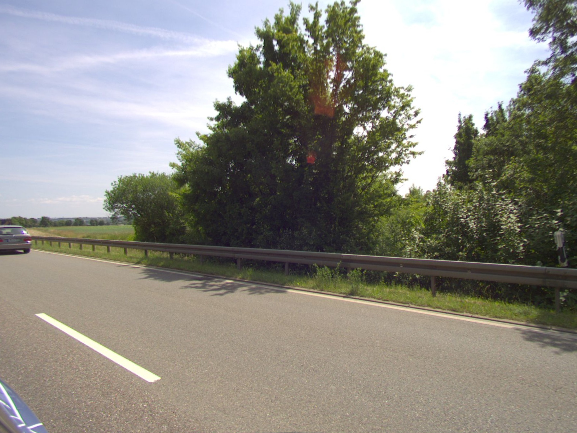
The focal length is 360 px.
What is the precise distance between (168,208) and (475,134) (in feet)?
89.4

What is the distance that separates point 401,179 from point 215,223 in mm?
8204

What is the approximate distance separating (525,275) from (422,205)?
14.5 ft

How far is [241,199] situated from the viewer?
15.0m

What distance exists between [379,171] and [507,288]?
221 inches

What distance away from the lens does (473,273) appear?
659 centimetres

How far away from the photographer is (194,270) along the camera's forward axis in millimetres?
10670

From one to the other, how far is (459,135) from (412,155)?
41.9 feet

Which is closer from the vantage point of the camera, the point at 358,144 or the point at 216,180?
the point at 358,144

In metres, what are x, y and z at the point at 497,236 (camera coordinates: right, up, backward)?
(5.04, -0.47, -8.66)

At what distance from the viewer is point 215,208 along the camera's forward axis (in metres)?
15.1

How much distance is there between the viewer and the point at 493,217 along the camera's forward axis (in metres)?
8.62

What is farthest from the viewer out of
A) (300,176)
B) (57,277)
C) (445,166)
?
(445,166)

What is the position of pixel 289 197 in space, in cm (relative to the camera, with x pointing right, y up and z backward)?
(4, 67, -1301)

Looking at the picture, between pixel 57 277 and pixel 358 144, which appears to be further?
pixel 358 144

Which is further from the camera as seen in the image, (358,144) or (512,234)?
(358,144)

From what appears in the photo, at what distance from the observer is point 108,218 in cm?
3767

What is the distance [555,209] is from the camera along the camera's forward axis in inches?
359

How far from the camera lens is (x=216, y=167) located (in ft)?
46.7

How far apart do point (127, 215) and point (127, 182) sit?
15.0 ft

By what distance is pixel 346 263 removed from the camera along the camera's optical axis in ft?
27.4

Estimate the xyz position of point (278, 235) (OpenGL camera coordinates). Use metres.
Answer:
(-0.37, -0.67, -13.22)

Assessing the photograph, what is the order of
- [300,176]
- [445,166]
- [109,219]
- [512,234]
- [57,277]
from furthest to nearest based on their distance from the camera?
[109,219] → [445,166] → [300,176] → [57,277] → [512,234]
